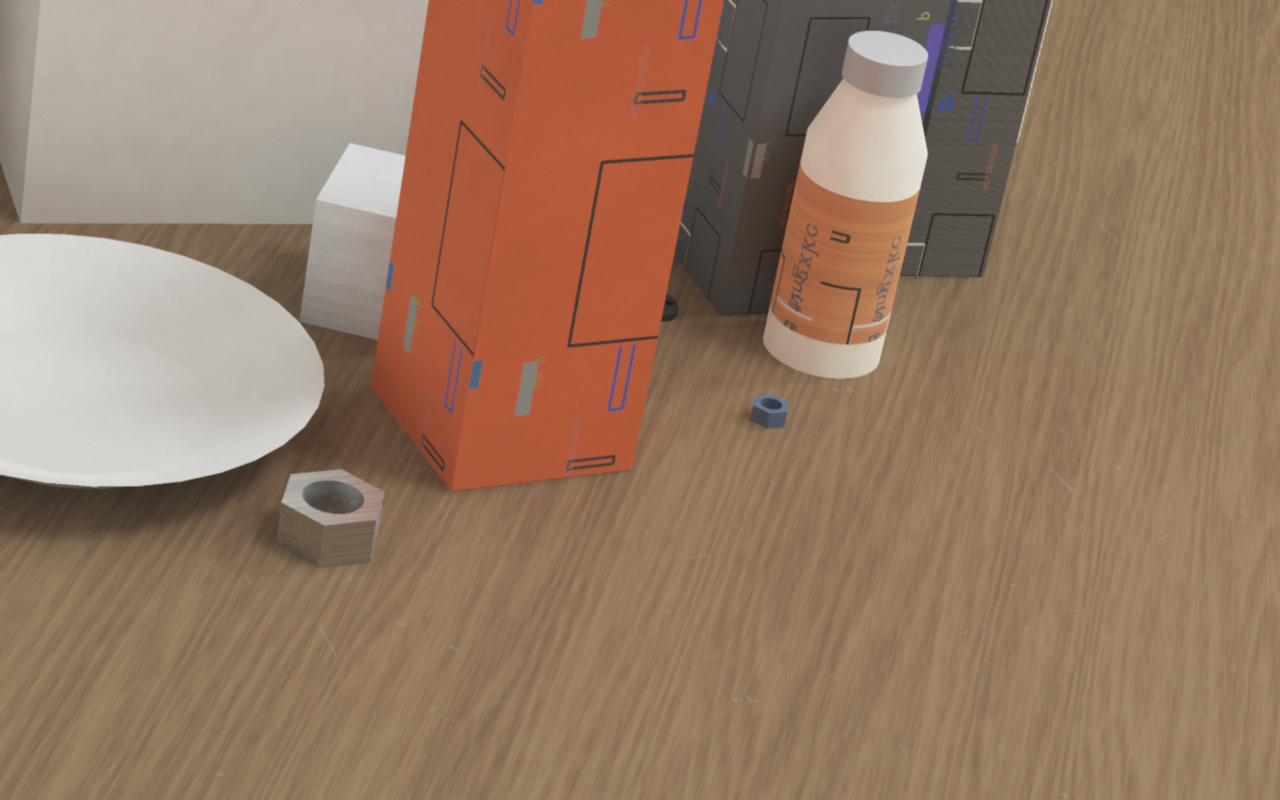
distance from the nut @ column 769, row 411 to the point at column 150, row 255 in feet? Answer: 0.8 ft
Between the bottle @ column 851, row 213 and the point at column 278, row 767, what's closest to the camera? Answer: The point at column 278, row 767
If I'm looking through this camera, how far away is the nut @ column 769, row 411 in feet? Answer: 4.2 ft
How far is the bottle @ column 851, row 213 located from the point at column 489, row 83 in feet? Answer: 0.6 ft
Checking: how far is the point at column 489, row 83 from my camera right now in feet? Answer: 3.8 ft
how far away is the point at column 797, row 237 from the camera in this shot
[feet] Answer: 4.3 ft
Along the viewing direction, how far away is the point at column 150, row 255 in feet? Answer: 4.2 ft
